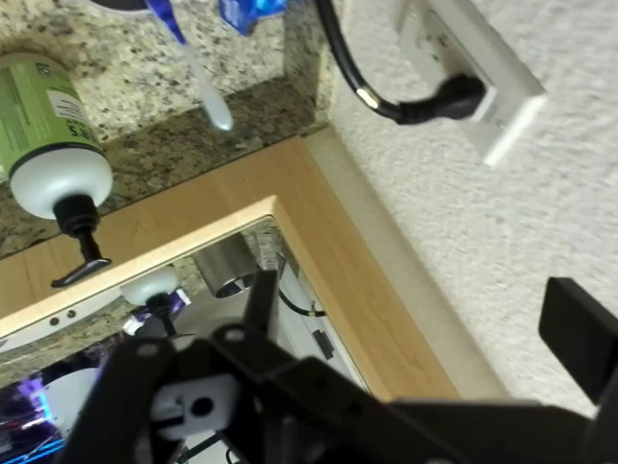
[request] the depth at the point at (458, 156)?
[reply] 0.345 m.
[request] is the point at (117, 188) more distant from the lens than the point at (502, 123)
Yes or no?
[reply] Yes.
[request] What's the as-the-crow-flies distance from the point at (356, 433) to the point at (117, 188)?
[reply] 0.469 m.
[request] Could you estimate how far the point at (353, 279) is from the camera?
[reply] 0.460 m.
